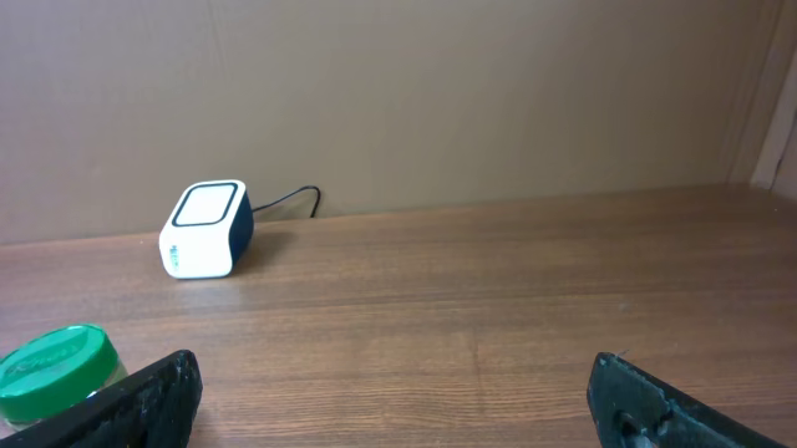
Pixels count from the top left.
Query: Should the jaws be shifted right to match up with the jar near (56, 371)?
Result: No.
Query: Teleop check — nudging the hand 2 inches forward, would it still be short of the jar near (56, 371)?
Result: Yes.
